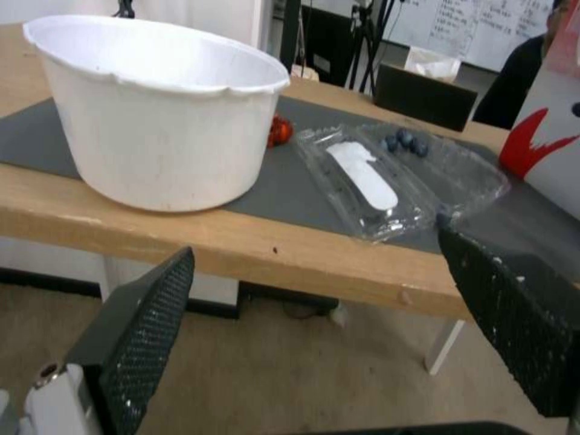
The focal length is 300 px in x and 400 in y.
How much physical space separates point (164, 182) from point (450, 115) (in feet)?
2.38

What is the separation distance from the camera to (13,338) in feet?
3.29

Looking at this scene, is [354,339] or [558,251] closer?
[558,251]

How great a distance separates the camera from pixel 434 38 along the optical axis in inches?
102.13

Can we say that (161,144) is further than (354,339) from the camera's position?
No

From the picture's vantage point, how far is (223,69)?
1.235ft

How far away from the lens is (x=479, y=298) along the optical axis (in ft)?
0.31

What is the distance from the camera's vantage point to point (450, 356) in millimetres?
1323

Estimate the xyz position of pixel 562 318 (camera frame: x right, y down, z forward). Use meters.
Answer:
(0.063, 0.017, 0.068)

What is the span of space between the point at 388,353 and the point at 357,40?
6.030 ft

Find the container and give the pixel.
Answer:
[417, 175]

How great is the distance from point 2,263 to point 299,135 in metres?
1.31

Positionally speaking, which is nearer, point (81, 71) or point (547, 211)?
point (81, 71)

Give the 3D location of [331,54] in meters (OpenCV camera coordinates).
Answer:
(0.367, -1.092, 2.572)

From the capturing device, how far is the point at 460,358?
1325mm

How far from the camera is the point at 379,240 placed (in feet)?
0.99

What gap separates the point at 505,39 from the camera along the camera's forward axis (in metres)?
2.60

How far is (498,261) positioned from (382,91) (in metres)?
0.72
